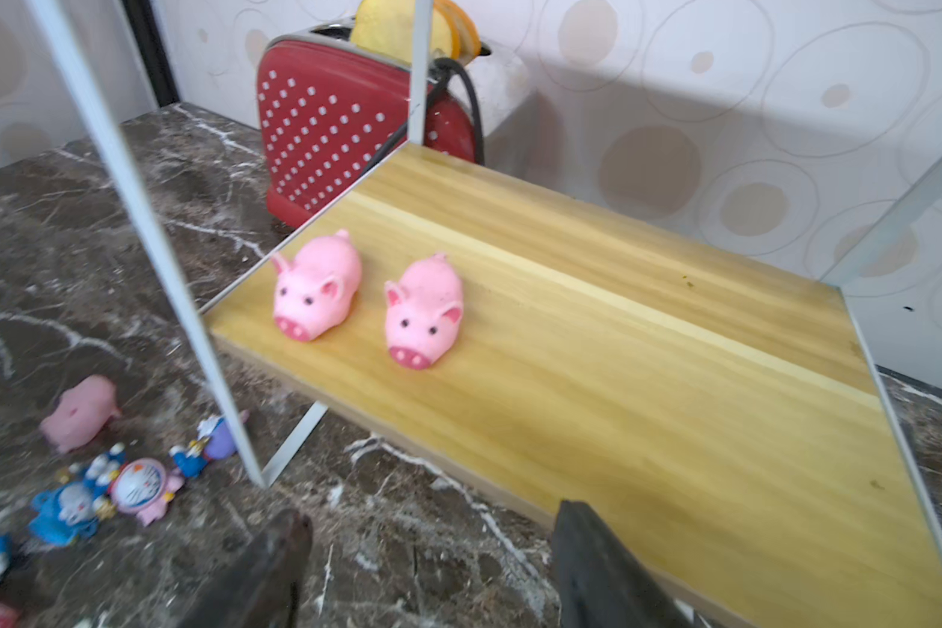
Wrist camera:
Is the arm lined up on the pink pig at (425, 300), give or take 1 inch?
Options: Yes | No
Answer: Yes
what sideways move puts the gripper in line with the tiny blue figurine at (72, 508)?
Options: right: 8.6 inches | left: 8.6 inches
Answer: left: 8.6 inches
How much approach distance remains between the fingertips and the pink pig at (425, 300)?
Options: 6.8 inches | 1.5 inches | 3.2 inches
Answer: 3.2 inches
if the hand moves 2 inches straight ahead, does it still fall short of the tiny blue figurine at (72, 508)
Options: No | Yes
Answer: Yes
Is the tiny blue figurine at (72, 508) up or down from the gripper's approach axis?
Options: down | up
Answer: down
